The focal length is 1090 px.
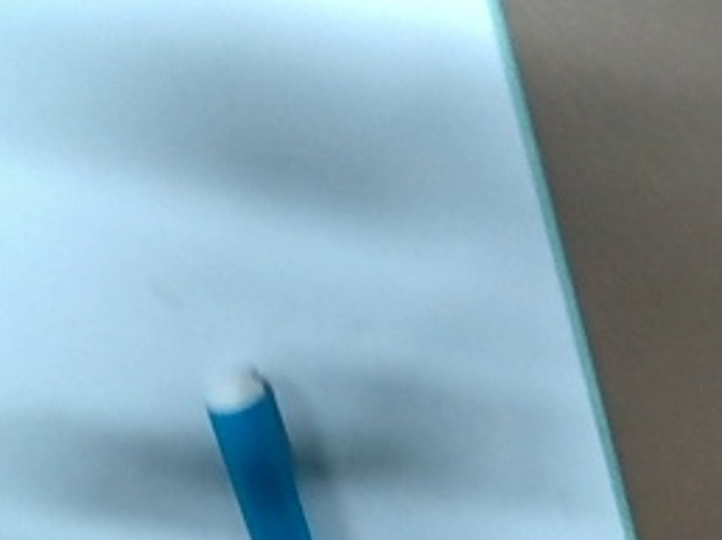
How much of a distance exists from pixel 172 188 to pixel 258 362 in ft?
0.163

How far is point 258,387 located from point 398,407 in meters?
0.037

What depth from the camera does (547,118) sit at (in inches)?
10.61

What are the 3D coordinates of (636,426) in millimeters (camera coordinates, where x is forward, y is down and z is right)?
(289, 42, 73)

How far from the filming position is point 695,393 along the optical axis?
287 mm

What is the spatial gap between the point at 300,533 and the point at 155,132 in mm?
111

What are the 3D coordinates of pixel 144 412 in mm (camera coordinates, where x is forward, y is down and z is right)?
(282, 38, -57)

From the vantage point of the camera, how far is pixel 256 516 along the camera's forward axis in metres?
0.280

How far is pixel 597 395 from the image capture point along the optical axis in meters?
0.285

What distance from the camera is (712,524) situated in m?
0.297

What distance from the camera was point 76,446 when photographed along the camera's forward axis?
0.284m

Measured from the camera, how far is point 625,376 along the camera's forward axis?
286 millimetres

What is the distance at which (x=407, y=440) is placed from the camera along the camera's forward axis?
0.286 meters

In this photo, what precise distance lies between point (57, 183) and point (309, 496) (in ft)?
0.344

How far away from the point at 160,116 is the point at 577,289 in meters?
0.113

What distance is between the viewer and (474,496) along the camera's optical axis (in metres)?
0.290

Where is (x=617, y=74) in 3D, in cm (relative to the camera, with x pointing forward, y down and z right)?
(26.7, -4.7, 6.2)

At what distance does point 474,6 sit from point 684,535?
15.3 centimetres
